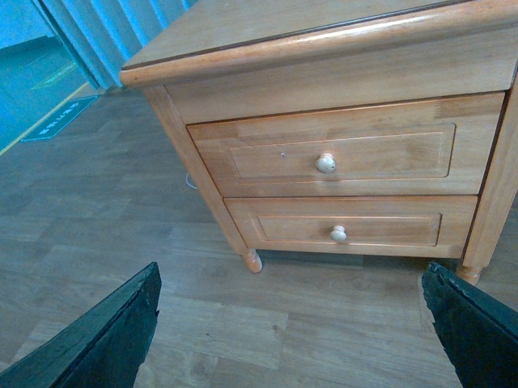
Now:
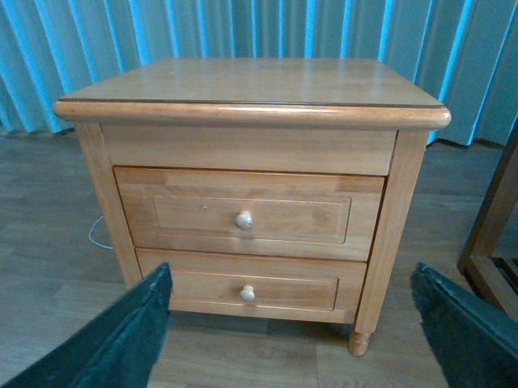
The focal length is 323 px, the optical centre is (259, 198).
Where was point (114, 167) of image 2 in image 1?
[187, 126]
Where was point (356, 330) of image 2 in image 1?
[464, 264]
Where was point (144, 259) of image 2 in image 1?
[233, 207]
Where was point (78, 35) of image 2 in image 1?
out of view
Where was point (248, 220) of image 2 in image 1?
[330, 163]
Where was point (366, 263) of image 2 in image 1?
[477, 196]
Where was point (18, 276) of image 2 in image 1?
[138, 221]
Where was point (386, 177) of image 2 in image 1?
[507, 91]
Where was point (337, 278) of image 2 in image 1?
[440, 214]
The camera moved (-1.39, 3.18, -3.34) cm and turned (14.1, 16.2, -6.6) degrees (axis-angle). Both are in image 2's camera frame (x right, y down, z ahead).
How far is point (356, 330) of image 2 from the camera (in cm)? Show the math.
In image 1: (464, 264)
Lens distortion: small
Corrected for the turn = (464, 264) rotated by (-14.1, -16.2, 6.6) degrees = (352, 357)
Shift in y = 357 - 330 = 27 px
Pixels from centre = 357 - 198 = 159 px
Depth = (focal length * move down - pixels from centre * move ahead) / shift = (323 * 3.18 - 159 * (-3.34)) / 27 = (1027.14 - (-531.06)) / 27 = 1558.2 / 27 = 57.7 cm
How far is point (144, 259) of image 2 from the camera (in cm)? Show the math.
In image 1: (233, 207)
Lens distortion: small
Corrected for the turn = (233, 207) rotated by (-14.1, -16.2, 6.6) degrees = (127, 283)
Shift in y = 283 - 259 = 24 px
Pixels from centre = 283 - 198 = 85 px
Depth = (focal length * move down - pixels from centre * move ahead) / shift = (323 * 3.18 - 85 * (-3.34)) / 24 = (1027.14 - (-283.9)) / 24 = 1311.04 / 24 = 54.6 cm
